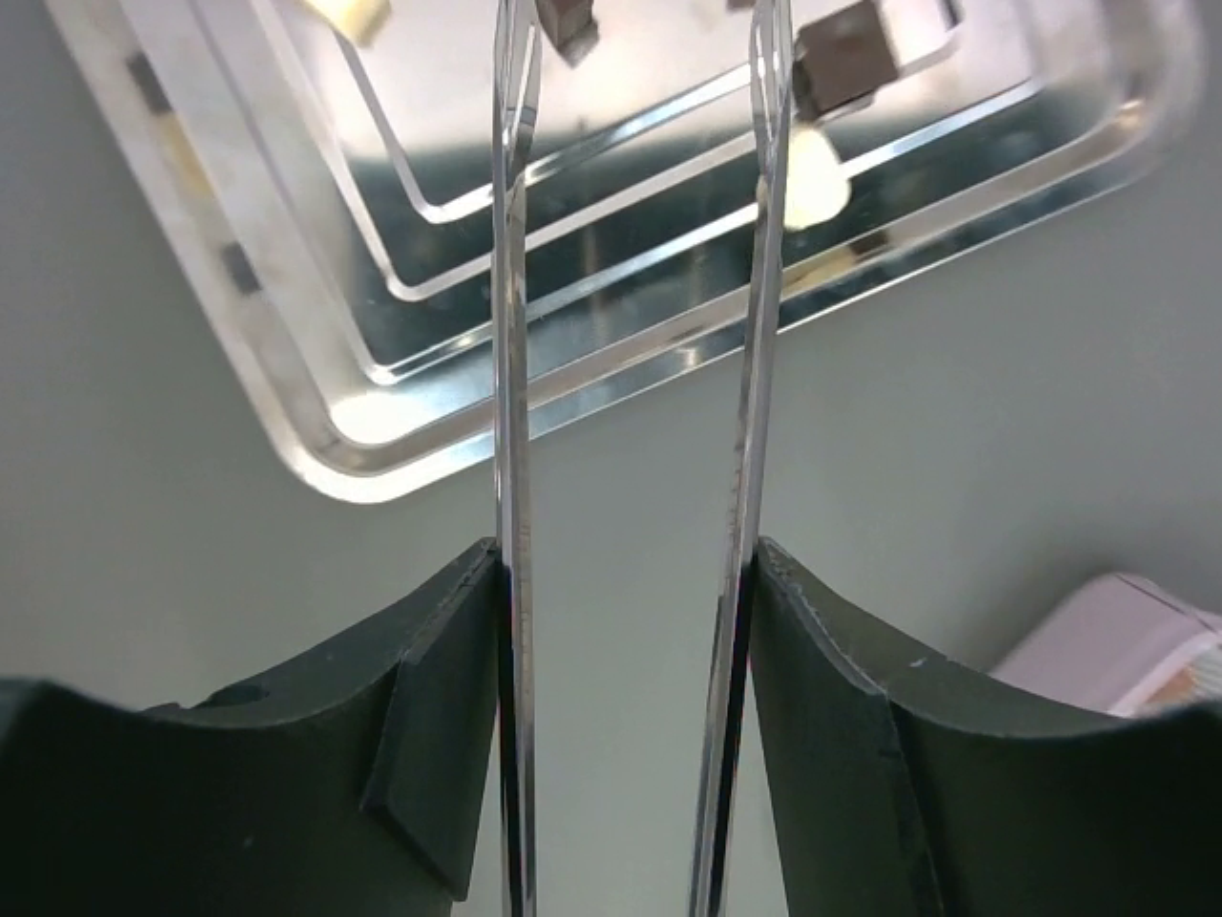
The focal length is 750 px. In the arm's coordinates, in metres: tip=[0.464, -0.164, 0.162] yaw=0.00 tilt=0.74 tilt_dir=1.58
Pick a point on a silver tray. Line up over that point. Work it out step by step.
Silver tray: at (312, 170)
Going straight down, the gripper lands at: (632, 463)
Gap right in the picture ~ -0.116 m
Gap up in the picture ~ 0.109 m
Picture right, in the arm's axes = (cos(yaw), sin(yaw)) = (cos(0.00), sin(0.00)) = (1.000, 0.000)
Picture up, in the arm's axes = (-sin(yaw), cos(yaw)) = (0.000, 1.000)
Move = gap right * picture right + gap up * picture up = -0.116 * (1.000, 0.000) + 0.109 * (0.000, 1.000) = (-0.116, 0.109) m
Target = tip + move = (0.464, -0.164) + (-0.116, 0.109) = (0.348, -0.055) m
Distance to move = sqrt((-0.116)**2 + 0.109**2) = 0.159 m
Lined up before the move (within 0.02 m)? 0.159 >= 0.02, so no
